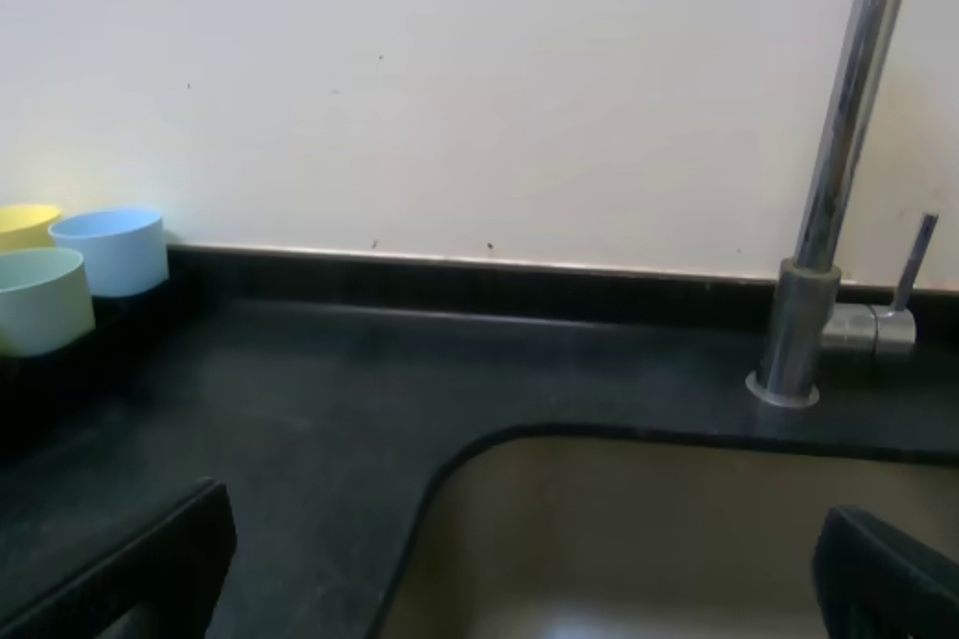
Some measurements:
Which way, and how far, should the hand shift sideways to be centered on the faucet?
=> Right by 0.186 meters
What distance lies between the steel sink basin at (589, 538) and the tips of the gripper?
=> Around 0.317 meters
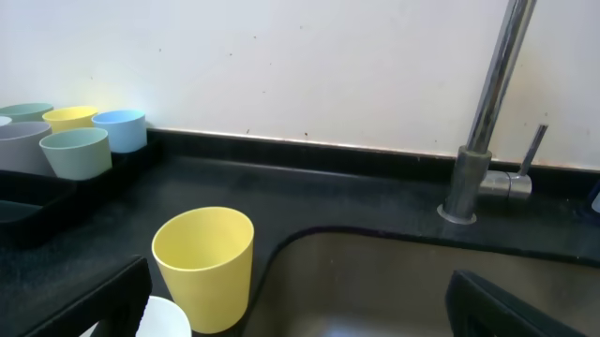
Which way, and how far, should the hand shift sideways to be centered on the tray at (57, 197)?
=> Left by 0.289 meters
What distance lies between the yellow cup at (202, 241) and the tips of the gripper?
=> Around 0.199 meters
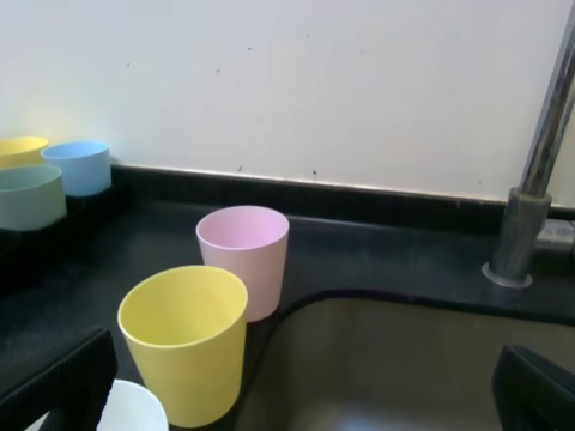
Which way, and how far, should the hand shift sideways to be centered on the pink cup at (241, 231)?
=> Left by 0.063 meters
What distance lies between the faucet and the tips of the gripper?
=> Around 0.351 meters
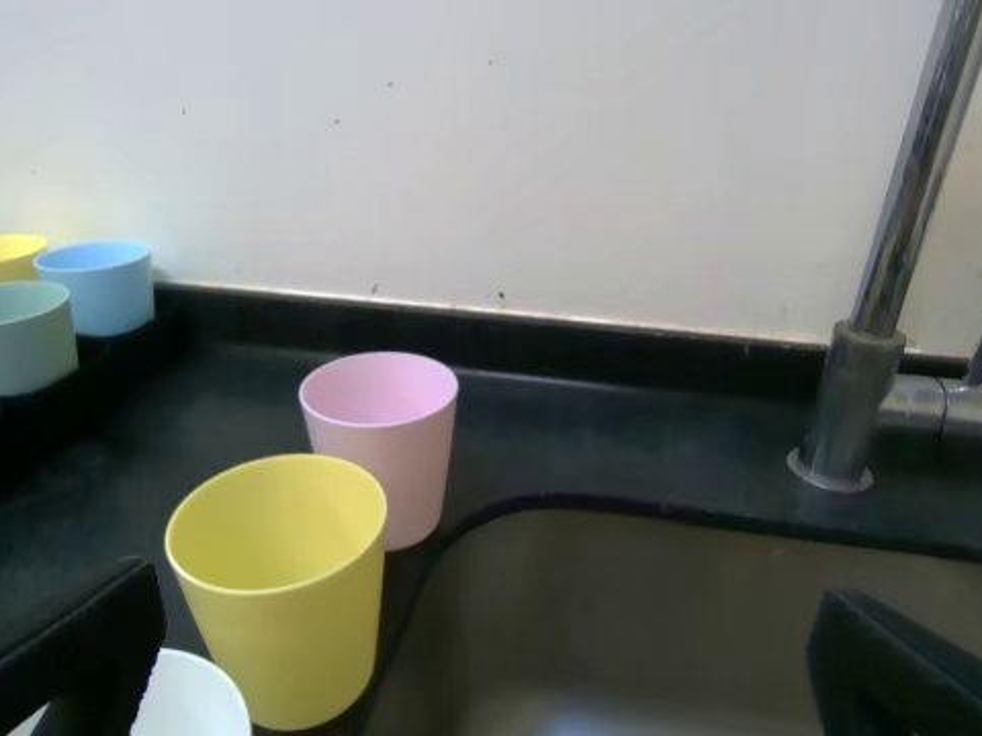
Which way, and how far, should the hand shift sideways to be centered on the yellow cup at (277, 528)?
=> Left by 0.089 meters
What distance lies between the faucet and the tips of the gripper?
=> Around 0.352 meters
